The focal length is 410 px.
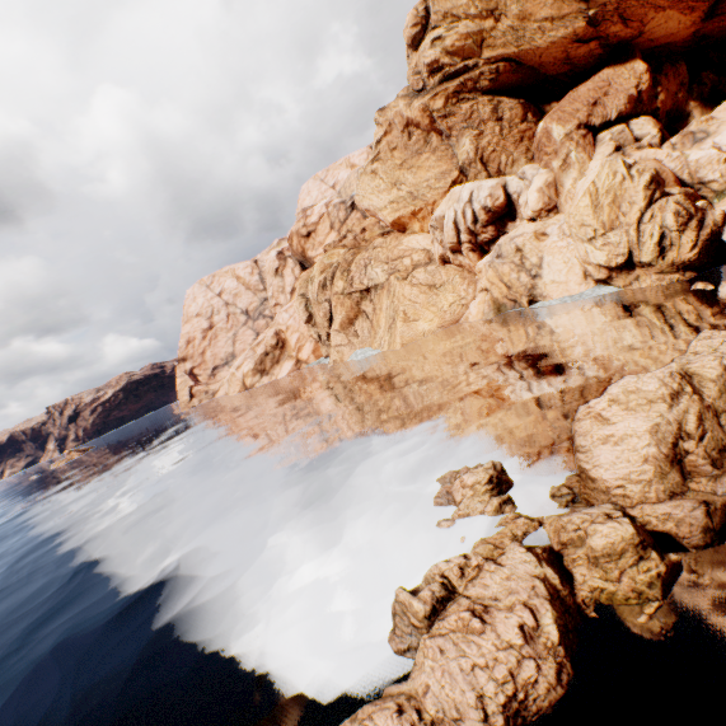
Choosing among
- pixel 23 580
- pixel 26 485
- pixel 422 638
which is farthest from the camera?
pixel 26 485

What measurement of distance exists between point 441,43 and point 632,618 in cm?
4855

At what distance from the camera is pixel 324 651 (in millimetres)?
9270

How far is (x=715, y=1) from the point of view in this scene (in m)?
29.3

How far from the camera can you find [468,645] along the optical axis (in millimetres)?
7106

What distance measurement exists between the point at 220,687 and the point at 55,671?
299 inches

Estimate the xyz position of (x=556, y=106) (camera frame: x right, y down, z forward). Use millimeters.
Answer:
(18973, -25308, 38988)

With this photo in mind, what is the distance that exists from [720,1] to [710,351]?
3617 cm

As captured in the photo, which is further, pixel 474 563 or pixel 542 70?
pixel 542 70

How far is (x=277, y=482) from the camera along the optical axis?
2080 cm

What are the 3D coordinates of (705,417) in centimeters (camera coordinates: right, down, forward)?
(710, 111, 851)

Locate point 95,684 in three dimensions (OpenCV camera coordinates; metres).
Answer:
(-7.37, 8.84, 11.59)

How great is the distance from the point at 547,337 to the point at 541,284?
12126 millimetres

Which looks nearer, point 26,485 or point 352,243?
point 352,243

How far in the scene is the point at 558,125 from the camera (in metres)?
33.4

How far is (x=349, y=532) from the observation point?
533 inches

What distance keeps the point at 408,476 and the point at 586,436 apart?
23.4 ft

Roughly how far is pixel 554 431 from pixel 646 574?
23.2ft

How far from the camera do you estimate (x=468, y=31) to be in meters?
37.4

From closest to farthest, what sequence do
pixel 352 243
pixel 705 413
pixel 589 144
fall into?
pixel 705 413 < pixel 589 144 < pixel 352 243

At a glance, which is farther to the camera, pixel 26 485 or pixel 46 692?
pixel 26 485

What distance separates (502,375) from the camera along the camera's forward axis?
70.6ft

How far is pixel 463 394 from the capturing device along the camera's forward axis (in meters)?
21.3
